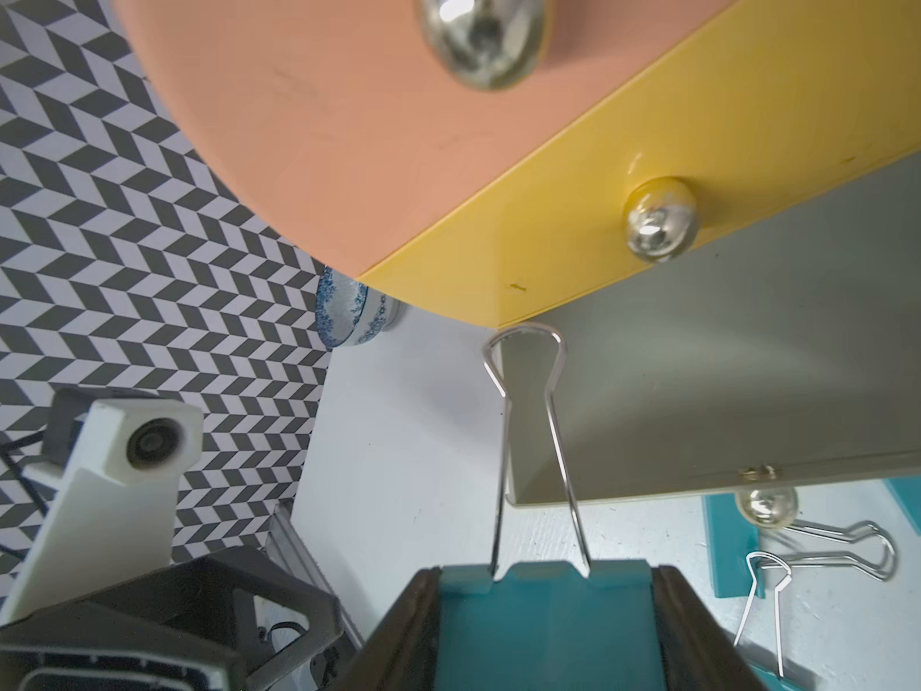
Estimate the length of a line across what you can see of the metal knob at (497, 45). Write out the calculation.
Actual span ≈ 1.8 cm
Edge pixels: (430, 45), (545, 45)
Span in pixels = 545 - 430 = 115 px
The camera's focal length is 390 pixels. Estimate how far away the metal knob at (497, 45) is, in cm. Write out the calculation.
Depth = focal length * actual span / span in pixels = 390 * 1.8 / 115 = 6.1 cm
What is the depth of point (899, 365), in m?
0.149
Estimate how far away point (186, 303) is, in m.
0.462
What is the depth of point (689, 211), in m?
0.107
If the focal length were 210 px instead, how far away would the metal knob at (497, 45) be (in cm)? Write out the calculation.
Depth = focal length * actual span / span in pixels = 210 * 1.8 / 115 = 3.3 cm
